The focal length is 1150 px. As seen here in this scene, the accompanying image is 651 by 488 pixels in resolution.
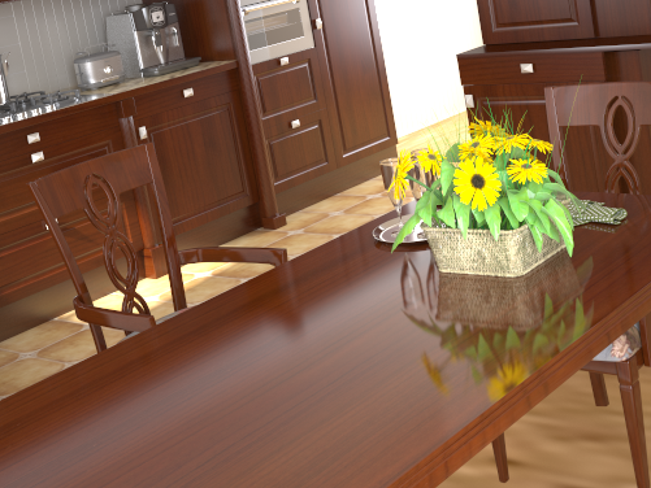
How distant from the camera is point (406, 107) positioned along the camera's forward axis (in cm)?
714

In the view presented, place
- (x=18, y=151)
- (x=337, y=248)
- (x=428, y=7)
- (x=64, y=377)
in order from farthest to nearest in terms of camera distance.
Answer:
(x=428, y=7) → (x=18, y=151) → (x=337, y=248) → (x=64, y=377)

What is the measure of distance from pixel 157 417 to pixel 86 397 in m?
0.17

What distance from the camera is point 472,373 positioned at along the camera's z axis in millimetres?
1553

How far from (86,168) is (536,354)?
1.33 meters

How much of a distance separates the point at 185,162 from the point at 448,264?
3.32 meters

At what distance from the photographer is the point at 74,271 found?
249 centimetres

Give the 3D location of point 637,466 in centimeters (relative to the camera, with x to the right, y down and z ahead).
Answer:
(58, 41, 217)

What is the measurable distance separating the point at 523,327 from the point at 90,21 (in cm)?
416

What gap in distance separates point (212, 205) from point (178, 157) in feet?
0.99

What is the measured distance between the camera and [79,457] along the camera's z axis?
5.07ft

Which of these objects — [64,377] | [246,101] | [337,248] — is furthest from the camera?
[246,101]

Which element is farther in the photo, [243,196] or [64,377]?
[243,196]

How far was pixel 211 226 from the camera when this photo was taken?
209 inches

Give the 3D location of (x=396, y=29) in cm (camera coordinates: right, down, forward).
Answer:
(44, -133, 703)

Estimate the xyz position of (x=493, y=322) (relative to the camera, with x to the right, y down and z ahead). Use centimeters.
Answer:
(25, 12, 171)

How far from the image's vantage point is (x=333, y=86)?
19.1 feet

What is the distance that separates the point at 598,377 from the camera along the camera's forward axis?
8.55ft

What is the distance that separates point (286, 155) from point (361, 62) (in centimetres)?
73

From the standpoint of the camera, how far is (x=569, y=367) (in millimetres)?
1579

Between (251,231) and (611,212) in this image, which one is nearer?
(611,212)

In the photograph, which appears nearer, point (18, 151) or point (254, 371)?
point (254, 371)

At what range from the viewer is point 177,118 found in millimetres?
5101
